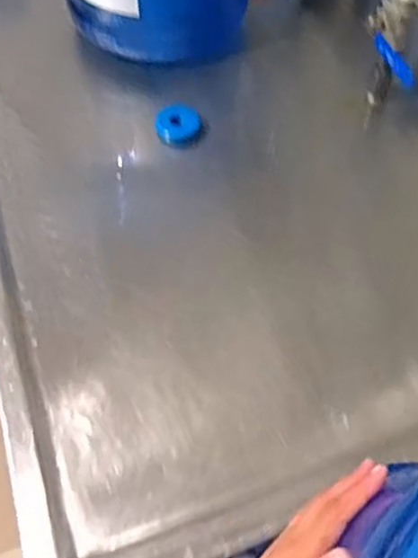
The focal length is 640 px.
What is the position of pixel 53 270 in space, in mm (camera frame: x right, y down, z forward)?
(-162, -10, 679)

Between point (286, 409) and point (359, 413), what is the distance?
0.07 m

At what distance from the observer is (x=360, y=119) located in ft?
2.88

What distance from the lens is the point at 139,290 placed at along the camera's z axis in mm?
684

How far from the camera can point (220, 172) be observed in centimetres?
75.9

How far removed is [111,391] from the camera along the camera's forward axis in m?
0.62

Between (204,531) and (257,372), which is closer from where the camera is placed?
(204,531)

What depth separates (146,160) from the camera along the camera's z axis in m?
0.78

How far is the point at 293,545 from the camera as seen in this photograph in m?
0.41

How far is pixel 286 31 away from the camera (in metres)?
0.98

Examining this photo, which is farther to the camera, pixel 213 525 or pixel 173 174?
pixel 173 174

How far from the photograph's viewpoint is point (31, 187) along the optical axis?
0.75 meters

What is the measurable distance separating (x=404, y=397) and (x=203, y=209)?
0.973 ft

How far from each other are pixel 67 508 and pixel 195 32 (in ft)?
1.93

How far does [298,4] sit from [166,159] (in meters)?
0.40

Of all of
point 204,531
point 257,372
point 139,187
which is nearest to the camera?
point 204,531

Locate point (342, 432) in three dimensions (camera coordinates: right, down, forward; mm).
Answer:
(121, 139, 597)

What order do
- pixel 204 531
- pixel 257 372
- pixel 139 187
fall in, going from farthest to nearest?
pixel 139 187 > pixel 257 372 > pixel 204 531

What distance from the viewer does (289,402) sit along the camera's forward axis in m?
0.61

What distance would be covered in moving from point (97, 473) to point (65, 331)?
0.14 meters

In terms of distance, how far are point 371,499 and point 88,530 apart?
253mm

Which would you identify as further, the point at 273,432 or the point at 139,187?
the point at 139,187

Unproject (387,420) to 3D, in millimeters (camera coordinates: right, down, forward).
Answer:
(167, 130, 608)
